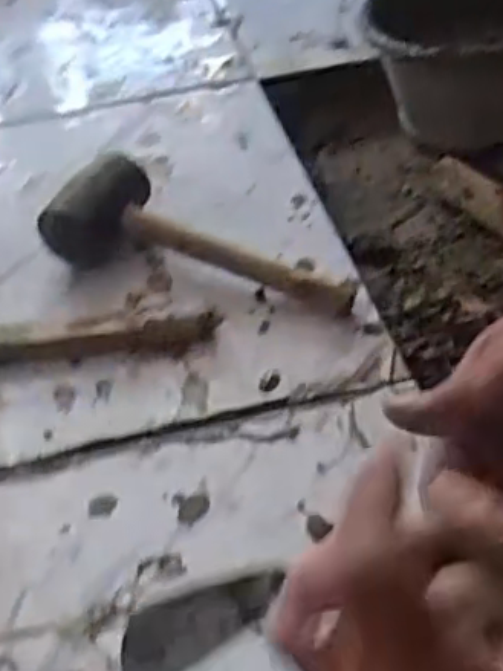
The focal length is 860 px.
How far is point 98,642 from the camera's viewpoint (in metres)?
0.566

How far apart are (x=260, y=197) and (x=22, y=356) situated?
0.300 metres

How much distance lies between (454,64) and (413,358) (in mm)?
337

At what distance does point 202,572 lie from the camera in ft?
1.954

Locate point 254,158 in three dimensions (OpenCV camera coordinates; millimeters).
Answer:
(3, -198, 964)

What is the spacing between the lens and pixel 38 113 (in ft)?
3.359

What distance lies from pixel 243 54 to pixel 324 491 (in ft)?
2.225

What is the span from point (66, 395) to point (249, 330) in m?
0.171

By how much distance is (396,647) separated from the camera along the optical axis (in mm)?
207

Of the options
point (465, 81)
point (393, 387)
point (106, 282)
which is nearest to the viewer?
point (393, 387)

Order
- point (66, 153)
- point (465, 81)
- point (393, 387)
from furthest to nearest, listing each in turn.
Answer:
1. point (66, 153)
2. point (465, 81)
3. point (393, 387)

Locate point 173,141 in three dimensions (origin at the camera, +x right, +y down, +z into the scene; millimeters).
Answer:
(-89, -222, 983)

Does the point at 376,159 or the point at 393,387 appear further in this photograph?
the point at 376,159

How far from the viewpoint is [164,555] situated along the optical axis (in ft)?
1.998

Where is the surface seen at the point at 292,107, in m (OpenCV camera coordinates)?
(0.052, -0.288, 1.097)

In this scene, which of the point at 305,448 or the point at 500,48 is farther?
the point at 500,48

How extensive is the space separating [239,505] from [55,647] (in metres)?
0.162

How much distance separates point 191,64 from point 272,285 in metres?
0.430

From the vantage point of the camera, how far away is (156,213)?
0.832 metres

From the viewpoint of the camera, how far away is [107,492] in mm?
646

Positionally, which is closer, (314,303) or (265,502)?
(265,502)

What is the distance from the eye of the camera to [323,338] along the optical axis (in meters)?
0.754

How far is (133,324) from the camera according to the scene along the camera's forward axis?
741 mm
